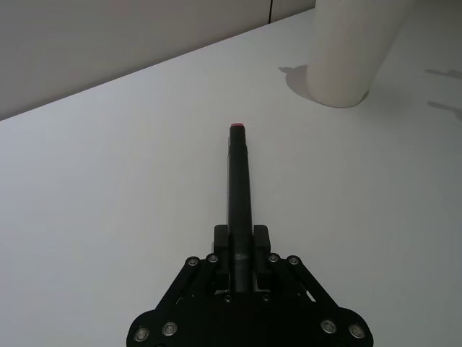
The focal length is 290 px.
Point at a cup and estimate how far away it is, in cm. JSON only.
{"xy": [350, 58], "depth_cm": 25.4}
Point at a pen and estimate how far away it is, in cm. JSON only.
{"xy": [238, 187], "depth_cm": 19.2}
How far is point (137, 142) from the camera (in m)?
0.247
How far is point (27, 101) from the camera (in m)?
0.276
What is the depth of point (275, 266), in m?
0.145
